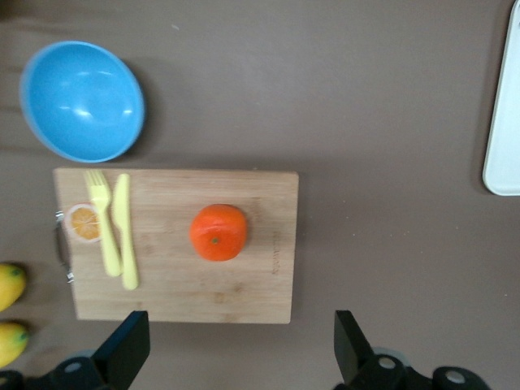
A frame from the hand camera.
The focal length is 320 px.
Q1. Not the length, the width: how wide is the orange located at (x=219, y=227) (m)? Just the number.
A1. 0.072

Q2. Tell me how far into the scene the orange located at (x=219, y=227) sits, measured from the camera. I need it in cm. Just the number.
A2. 39.2

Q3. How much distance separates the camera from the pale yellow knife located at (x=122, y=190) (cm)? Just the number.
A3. 42.7

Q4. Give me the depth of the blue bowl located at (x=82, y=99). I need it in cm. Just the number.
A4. 39.6

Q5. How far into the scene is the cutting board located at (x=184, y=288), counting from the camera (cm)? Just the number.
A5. 47.1

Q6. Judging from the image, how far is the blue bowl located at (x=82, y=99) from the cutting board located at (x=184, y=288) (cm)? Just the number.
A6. 29.3

